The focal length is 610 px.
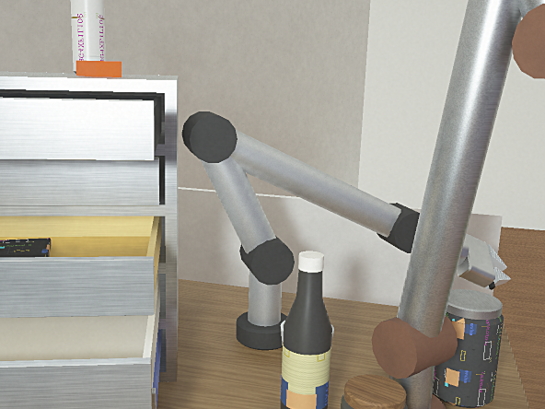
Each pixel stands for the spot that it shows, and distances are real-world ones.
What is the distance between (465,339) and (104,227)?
551 millimetres

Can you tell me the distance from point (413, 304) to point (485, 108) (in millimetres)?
241

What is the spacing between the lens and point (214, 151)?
2.958 feet

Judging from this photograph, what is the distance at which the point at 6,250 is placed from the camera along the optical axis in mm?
829

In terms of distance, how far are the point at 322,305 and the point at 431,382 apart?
0.561 ft

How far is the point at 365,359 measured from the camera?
38.56 inches

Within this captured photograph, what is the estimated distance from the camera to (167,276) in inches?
33.38

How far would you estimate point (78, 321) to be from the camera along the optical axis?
2.730 feet

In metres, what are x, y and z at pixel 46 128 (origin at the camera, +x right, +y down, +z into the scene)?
(-0.237, -0.080, 0.636)

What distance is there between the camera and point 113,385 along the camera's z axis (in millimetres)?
599

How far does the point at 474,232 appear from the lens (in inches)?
54.65

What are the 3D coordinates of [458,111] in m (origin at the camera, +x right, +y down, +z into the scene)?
(0.196, -0.098, 0.658)

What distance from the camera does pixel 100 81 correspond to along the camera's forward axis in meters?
0.778

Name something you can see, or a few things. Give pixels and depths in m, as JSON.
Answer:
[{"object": "block", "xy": [98, 68], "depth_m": 0.856}, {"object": "jar", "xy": [473, 350], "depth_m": 0.827}, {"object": "can", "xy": [87, 25], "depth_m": 0.980}]

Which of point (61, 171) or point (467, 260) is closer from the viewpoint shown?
point (61, 171)

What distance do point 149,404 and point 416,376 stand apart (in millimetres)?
333
